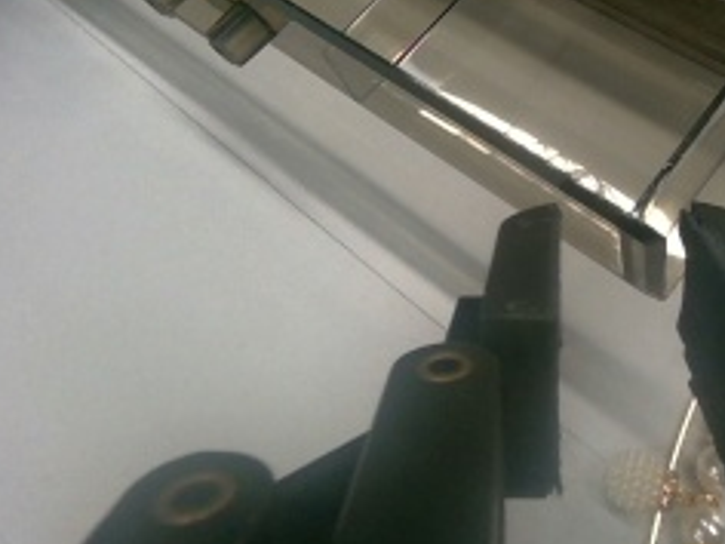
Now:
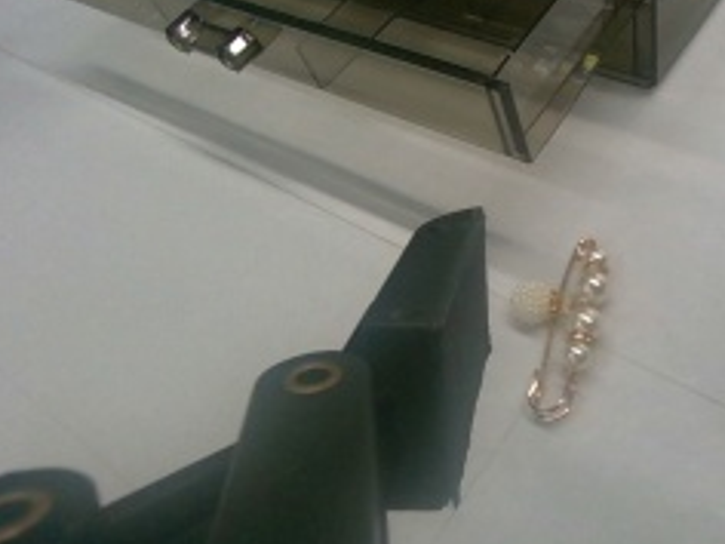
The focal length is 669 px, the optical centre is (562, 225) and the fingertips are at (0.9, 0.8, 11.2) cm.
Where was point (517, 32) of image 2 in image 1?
[635, 5]
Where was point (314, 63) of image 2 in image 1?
[344, 72]
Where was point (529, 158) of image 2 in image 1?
[663, 295]
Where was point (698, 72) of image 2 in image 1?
out of view
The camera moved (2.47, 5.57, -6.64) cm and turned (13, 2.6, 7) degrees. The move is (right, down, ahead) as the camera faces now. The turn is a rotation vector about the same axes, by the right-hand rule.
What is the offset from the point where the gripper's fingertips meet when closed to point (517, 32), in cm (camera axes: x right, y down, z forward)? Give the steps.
In image 1: (635, 5)
Lens distortion: small
Without the rotation = (635, 5) rotated by (-13, -2.6, -7) degrees = (585, 159)
Shift in y = 159 − 32 = 127 px
Pixels from centre = 159 − 225 = -66 px
Depth = (focal length × move down − pixels from centre × move ahead) / shift = (669 × 5.57 − (-66) × (-6.64)) / 127 = (3726.33 − 438.24) / 127 = 3288.09 / 127 = 25.9 cm
Right of the camera = (x − centre x) × depth / focal length = (517 − 562) × 25.9 / 669 = -1.7 cm
Down from the camera = (y − centre y) × depth / focal length = (32 − 225) × 25.9 / 669 = -7.5 cm
From the fingertips = (right, down, depth) − fingertips = (-1.7, -7.5, 25.9) − (0.9, 0.8, 11.2) = (-2.6, -8.3, 14.7) cm
Between the fingers? no
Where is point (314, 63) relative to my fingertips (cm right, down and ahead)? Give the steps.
In image 1: (344, 72)
Lens distortion: small
Without the rotation = (344, 72) rotated by (-13, -2.6, -7) degrees = (307, 254)
Shift in y = 254 − 63 = 191 px
Pixels from centre = 254 − 225 = 29 px
Depth = (focal length × move down − pixels from centre × move ahead) / shift = (669 × 5.57 − 29 × (-6.64)) / 191 = (3726.33 − (-192.56)) / 191 = 3918.89 / 191 = 20.5 cm
Right of the camera = (x − centre x) × depth / focal length = (314 − 562) × 20.5 / 669 = -7.6 cm
Down from the camera = (y − centre y) × depth / focal length = (63 − 225) × 20.5 / 669 = -5.0 cm
From the fingertips = (right, down, depth) − fingertips = (-7.6, -5.0, 20.5) − (0.9, 0.8, 11.2) = (-8.5, -5.8, 9.3) cm
Between the fingers? no
